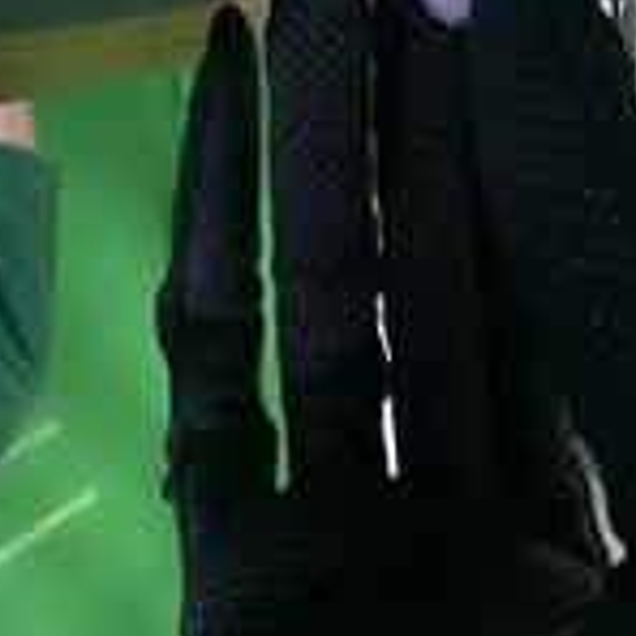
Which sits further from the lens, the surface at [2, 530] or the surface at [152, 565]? The farther one is the surface at [152, 565].
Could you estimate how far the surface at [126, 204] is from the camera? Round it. It's about 117 cm away.
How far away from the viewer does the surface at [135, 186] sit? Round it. About 118 cm.
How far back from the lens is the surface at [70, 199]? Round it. It's roughly 110 cm from the lens.
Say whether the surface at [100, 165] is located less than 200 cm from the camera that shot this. Yes.
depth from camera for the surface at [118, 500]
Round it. Roughly 122 cm from the viewpoint.
